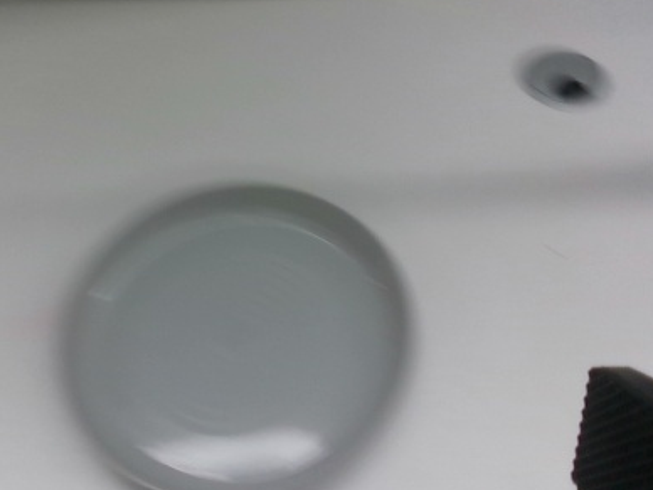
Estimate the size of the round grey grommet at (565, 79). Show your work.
True span ≈ 5.6 cm
Edge pixels: (522, 79), (608, 79)
Span in pixels = 608 − 522 = 86 px
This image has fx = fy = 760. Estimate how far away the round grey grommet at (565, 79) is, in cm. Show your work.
Depth = focal length × true span ÷ span in pixels = 760 × 5.6 ÷ 86 = 49.5 cm
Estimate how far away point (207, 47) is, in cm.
54.5
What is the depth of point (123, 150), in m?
0.488
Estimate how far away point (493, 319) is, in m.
0.406
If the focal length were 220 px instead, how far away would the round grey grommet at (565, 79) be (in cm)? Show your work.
Depth = focal length × true span ÷ span in pixels = 220 × 5.6 ÷ 86 = 14.3 cm
